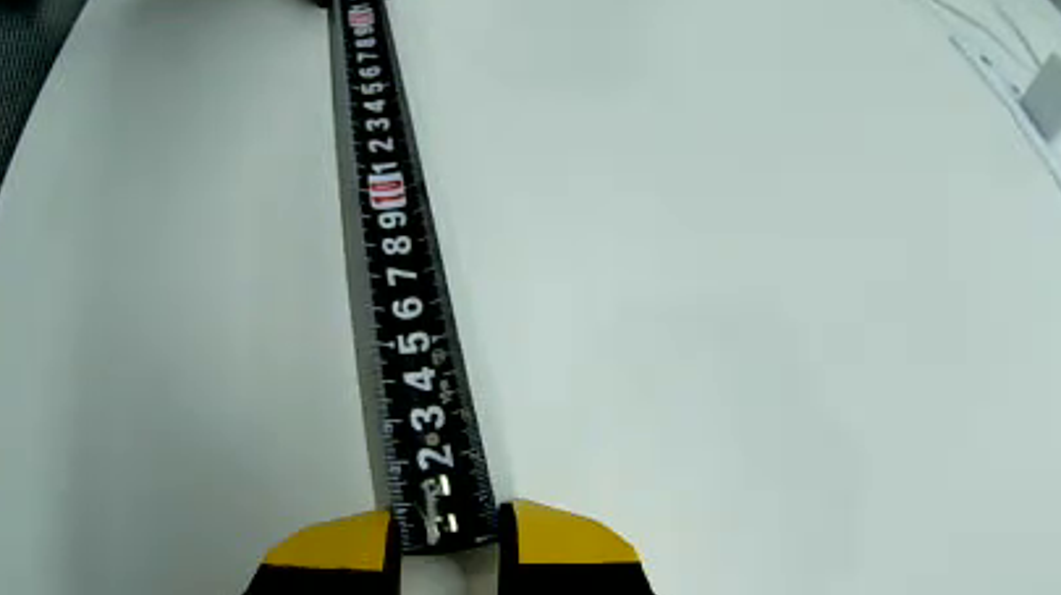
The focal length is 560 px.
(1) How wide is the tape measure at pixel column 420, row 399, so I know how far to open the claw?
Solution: Approximately 2.7 cm.
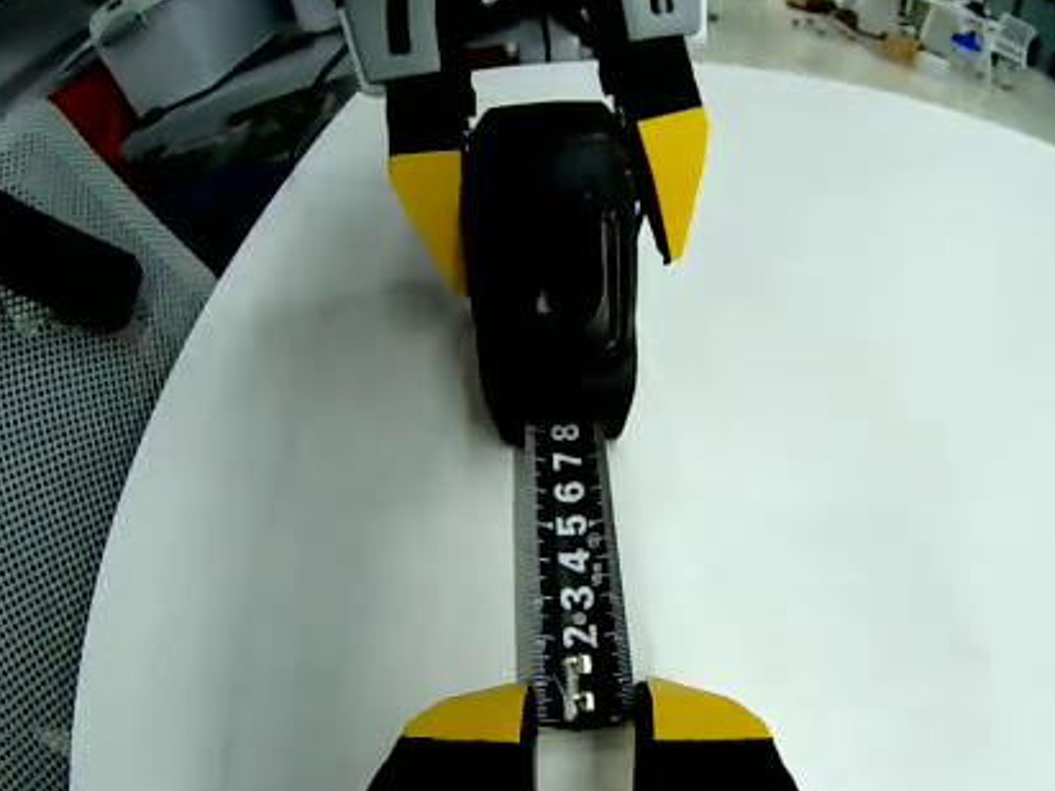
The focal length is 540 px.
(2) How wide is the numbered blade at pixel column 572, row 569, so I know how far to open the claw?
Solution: Approximately 2.4 cm.
